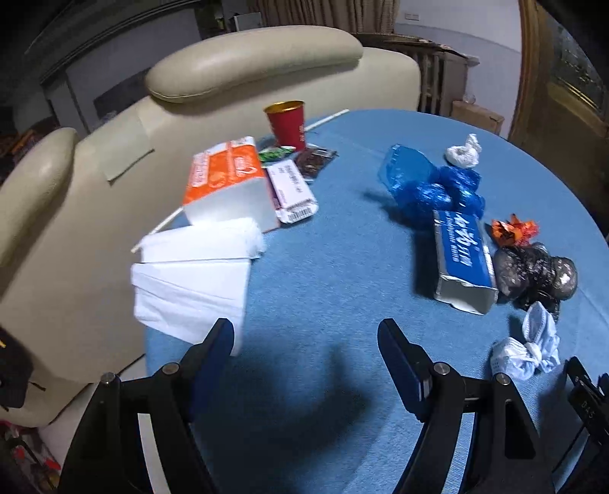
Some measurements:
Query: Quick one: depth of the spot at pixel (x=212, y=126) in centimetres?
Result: 37.8 cm
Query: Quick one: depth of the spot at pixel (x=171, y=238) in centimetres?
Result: 21.4 cm
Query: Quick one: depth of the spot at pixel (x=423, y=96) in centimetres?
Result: 140.5 cm
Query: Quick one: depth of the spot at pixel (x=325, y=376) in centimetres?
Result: 16.2 cm
